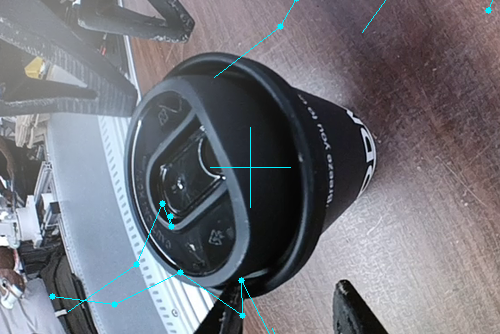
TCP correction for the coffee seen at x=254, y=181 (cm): 0.9 left and 4.5 up
